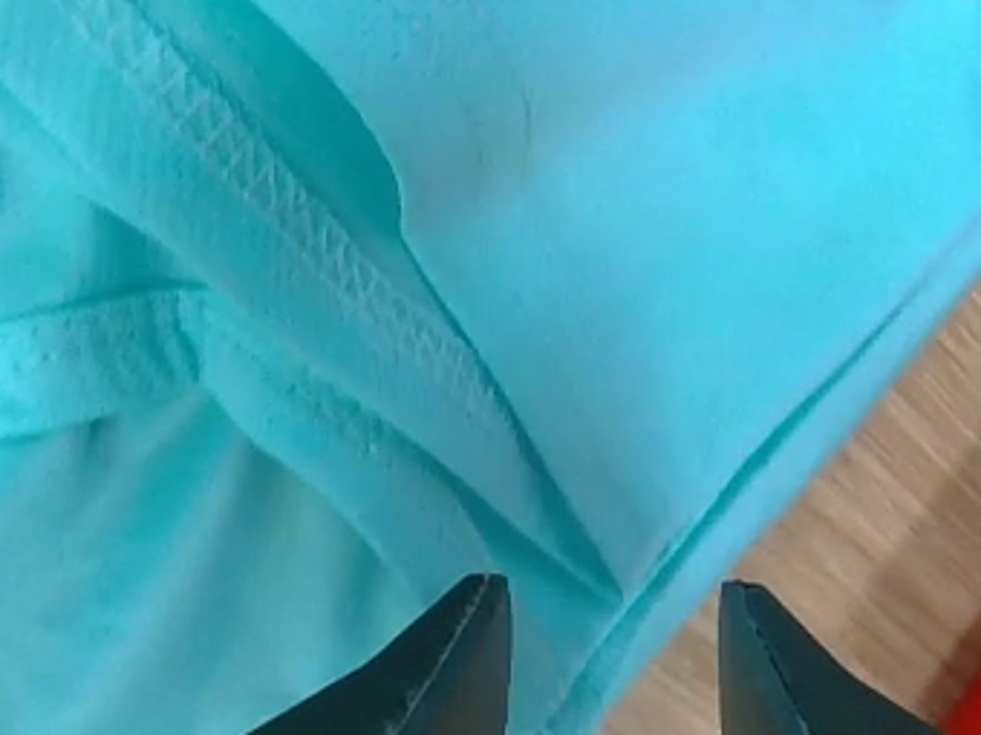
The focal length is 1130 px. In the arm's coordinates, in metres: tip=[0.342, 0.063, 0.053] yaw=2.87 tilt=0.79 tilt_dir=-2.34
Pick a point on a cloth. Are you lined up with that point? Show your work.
Cloth: pixel (272, 208)
Going straight down, the gripper lands at: (549, 570)
Error right in the image ≈ -0.040 m
Error up in the image ≈ 0.051 m
Image right, in the arm's axes = (cos(yaw), sin(yaw)) = (cos(2.87), sin(2.87)) = (-0.963, 0.268)
Image up, in the arm's axes = (-sin(yaw), cos(yaw)) = (-0.268, -0.963)
Move = error right * image right + error up * image up = -0.040 * (-0.963, 0.268) + 0.051 * (-0.268, -0.963) = (0.025, -0.060) m
Goal = tip + move = (0.342, 0.063) + (0.025, -0.060) = (0.367, 0.003) m
Length of the move = sqrt(0.025^2 + (-0.060)^2) = 0.065 m
Lined up (within 0.02 m)? 0.065 >= 0.02, so no
